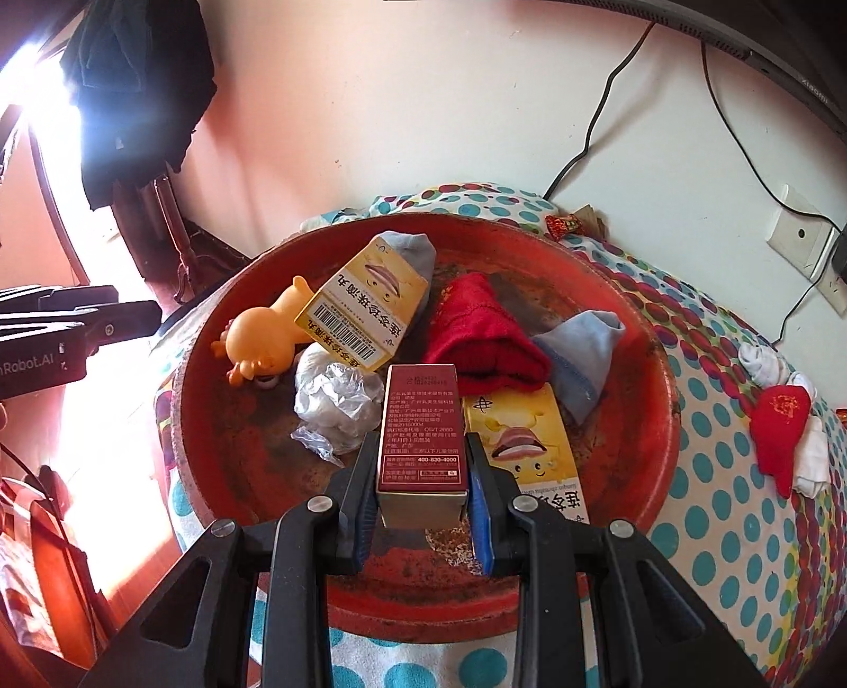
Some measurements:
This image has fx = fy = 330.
left or right: which way must the round red basin at [657, 370] shift to be centred horizontally in the frame?
Left
To reach the round red basin at [657, 370], which way would the red cloth at [481, 333] need to slide across the image, right or left?
Right
Is the dark red box at [420, 429] to the right of the round red basin at [657, 370] or to the left of it, in the image?
Left
If the robot picked up the round red basin at [657, 370] and set it down at the dark red box at [420, 429], would the object move farther from the camera or closer to the camera?
Closer
Quick one: the dark red box at [420, 429] wider than 1.4 centimetres? (Y/N)
Y
